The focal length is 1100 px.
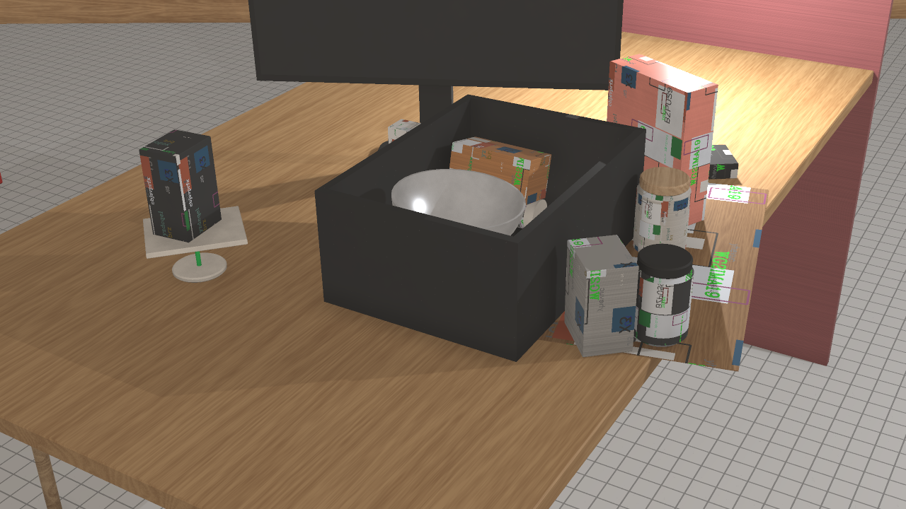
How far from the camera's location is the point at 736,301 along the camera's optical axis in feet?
4.941

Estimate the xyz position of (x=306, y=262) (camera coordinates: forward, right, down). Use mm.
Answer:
(1624, -216, 12)

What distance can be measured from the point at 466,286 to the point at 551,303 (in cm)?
13.1

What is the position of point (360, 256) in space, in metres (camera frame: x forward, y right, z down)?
(1.450, -0.121, 0.003)

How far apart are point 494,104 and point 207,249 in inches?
19.50

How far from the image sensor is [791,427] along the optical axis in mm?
2453

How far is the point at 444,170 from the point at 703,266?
40.0 centimetres

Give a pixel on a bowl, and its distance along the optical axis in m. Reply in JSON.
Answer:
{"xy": [462, 198], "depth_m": 1.561}

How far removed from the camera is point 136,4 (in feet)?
16.903

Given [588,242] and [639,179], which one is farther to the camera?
[639,179]

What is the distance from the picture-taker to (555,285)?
4.734ft

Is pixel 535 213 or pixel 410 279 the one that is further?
pixel 535 213

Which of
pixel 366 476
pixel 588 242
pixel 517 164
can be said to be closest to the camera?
pixel 366 476

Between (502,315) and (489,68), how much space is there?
1.928 ft

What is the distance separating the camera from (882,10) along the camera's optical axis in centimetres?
224.0

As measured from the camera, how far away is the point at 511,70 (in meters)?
1.810

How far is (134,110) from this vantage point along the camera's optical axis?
420.8 cm

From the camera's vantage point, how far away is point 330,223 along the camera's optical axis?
1.452m
